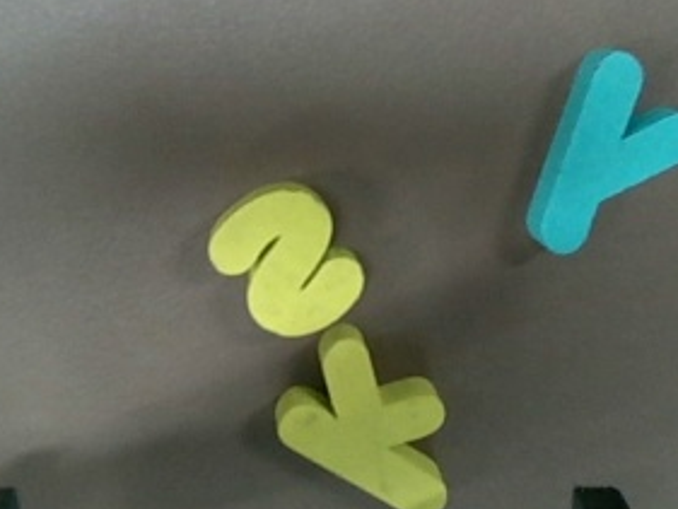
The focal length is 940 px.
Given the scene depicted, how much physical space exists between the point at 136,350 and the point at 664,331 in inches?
3.72

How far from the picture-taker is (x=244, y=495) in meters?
0.17

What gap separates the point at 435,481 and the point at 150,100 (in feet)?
0.27

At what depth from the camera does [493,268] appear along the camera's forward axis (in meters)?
0.17

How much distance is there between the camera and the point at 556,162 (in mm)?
156

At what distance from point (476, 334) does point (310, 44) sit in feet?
0.19

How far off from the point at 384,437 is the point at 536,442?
3.1 centimetres

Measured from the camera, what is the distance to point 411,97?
15.5 cm

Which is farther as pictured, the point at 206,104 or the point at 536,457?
the point at 536,457

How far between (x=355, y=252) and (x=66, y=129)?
52 millimetres

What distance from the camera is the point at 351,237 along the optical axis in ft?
0.53

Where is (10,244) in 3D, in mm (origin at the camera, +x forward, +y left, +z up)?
(154, 53, 2)

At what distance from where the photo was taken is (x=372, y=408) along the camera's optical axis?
162 mm

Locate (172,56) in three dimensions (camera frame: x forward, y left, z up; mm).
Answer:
(149, 27, 32)

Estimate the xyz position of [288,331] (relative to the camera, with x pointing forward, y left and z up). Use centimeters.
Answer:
(15.7, 0.8, -1.2)

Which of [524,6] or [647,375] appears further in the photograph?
[647,375]

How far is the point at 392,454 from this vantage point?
0.17 metres

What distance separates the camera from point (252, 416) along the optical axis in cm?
16.7

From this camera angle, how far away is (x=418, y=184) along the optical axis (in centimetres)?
15.9

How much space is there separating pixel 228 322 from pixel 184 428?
2.1cm

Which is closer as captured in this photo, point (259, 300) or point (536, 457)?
point (259, 300)
